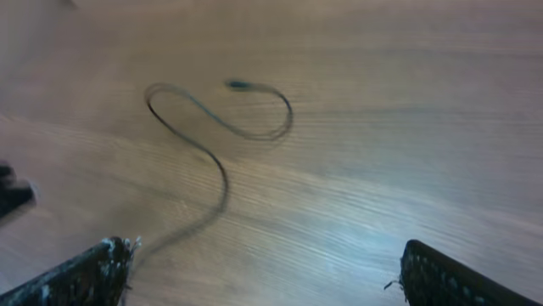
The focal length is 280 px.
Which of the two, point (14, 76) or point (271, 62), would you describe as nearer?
point (271, 62)

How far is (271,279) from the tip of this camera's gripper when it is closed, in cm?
25.9

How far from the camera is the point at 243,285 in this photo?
333 millimetres

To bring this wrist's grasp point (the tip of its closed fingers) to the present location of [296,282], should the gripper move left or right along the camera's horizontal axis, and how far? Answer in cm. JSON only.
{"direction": "right", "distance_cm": 3.2}

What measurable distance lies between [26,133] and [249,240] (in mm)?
601

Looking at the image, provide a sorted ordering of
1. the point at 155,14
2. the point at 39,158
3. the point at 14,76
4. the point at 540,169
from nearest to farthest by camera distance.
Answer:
the point at 540,169, the point at 39,158, the point at 155,14, the point at 14,76

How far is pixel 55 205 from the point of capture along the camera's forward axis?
0.490m

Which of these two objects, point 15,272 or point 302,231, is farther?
point 15,272

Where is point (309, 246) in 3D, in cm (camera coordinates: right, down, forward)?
(4.8, 11.3, 32.8)

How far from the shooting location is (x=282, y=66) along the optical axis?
0.458 meters

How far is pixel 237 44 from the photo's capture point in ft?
1.693

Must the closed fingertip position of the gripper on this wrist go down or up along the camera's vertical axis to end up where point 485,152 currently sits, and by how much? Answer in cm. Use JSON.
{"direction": "up", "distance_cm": 3.4}

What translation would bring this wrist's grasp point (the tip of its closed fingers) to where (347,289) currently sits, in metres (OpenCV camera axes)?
(0.085, 0.114, 0.202)

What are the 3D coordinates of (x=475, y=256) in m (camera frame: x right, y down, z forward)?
(0.208, 0.105, 0.275)

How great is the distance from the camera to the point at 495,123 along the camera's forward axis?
0.320 m

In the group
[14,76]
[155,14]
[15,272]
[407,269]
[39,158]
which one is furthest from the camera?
[14,76]

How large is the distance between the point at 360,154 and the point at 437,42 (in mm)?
203

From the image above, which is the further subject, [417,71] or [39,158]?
[39,158]

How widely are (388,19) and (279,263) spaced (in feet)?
1.308

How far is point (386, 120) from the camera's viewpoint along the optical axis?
36.3 cm

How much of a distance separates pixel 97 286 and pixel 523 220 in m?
0.364

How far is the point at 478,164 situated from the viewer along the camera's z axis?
307 millimetres

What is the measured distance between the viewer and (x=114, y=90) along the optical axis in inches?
22.66

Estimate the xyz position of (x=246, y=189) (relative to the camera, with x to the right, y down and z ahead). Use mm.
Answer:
(-31, 53, 385)

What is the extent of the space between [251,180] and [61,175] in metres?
0.392

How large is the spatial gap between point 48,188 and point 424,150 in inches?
24.99

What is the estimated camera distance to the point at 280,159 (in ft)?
1.274
